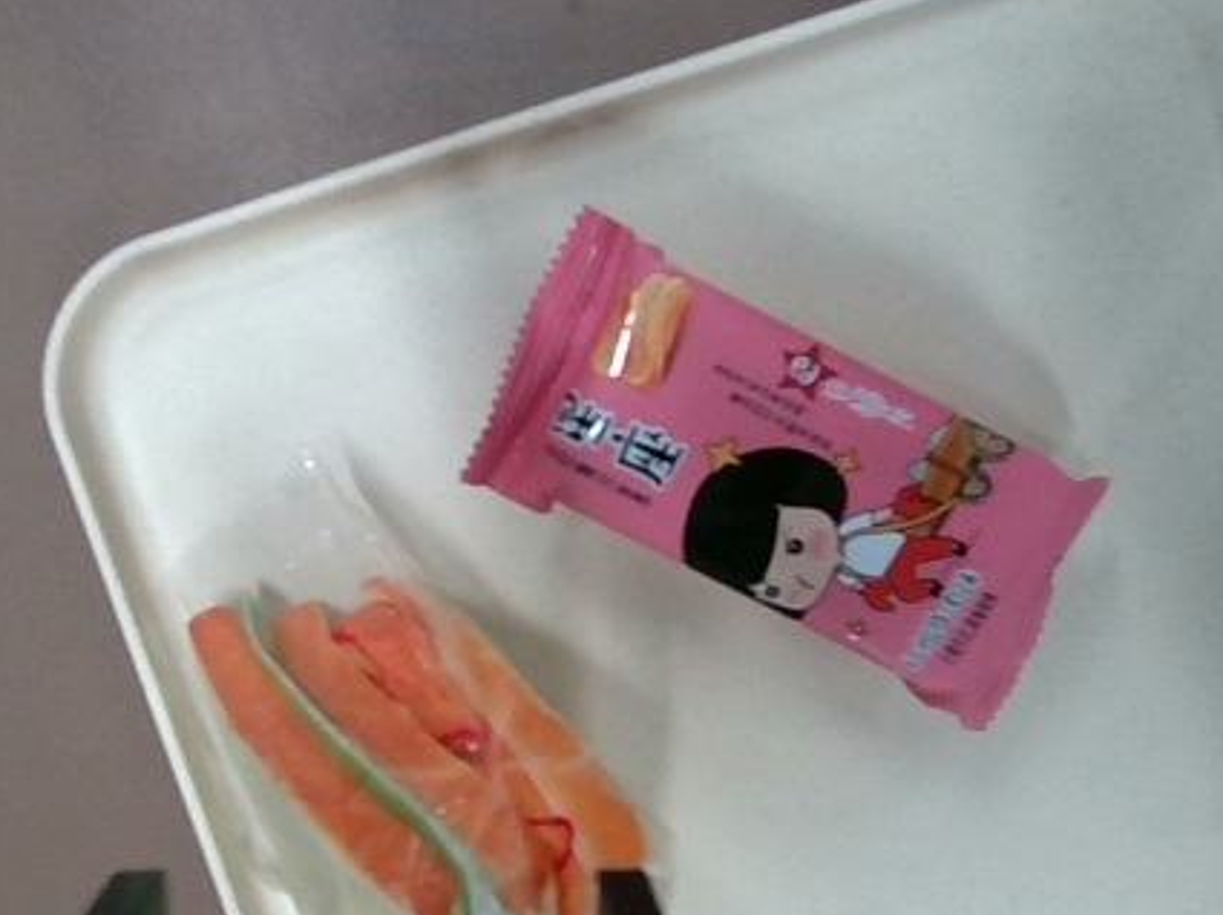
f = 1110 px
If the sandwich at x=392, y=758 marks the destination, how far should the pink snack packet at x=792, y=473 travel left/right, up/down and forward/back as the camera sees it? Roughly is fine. 8 cm to the left, 6 cm down, 2 cm forward
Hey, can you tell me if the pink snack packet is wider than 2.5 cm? yep
